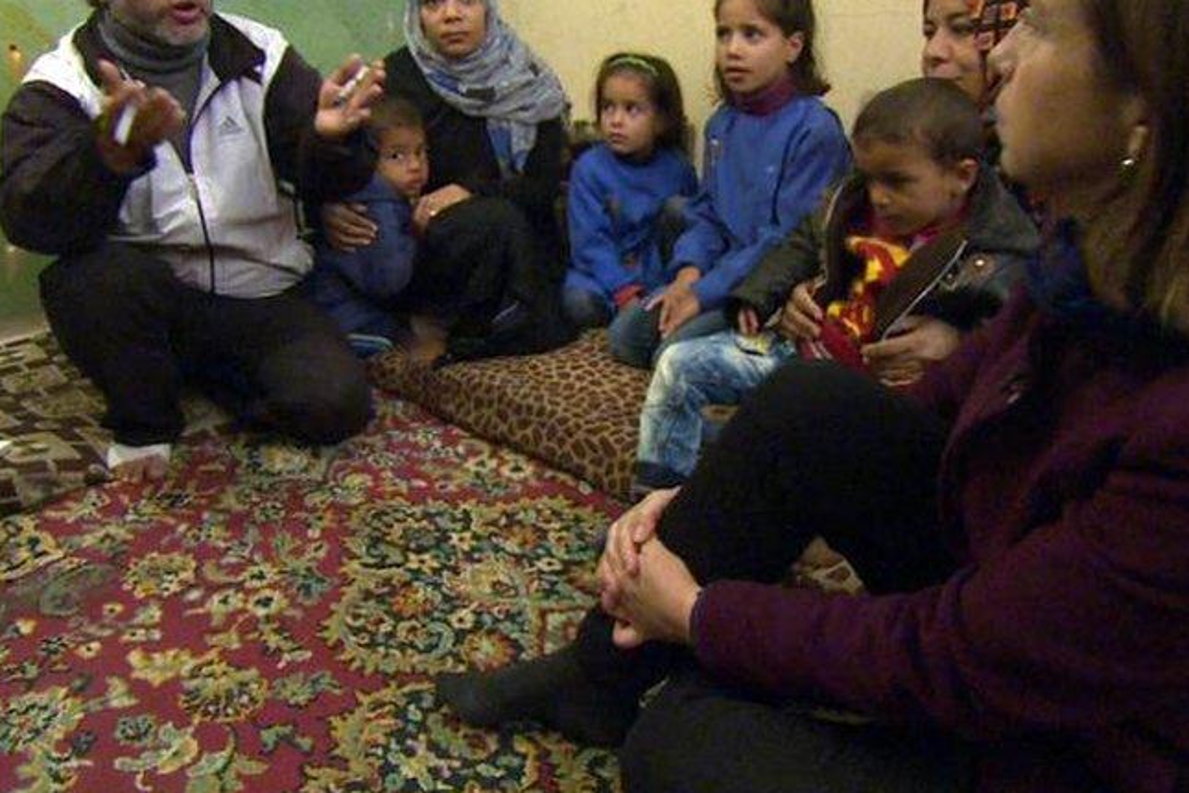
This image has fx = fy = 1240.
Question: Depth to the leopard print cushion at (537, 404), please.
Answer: About 200.3 centimetres.

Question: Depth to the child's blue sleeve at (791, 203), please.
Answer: About 211.0 centimetres.

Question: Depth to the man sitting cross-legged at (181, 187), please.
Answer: About 199.8 centimetres.

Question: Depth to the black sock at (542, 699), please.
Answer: About 133.5 centimetres.

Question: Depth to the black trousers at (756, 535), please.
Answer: About 116.1 centimetres.

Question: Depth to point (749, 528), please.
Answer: About 115.8 centimetres.

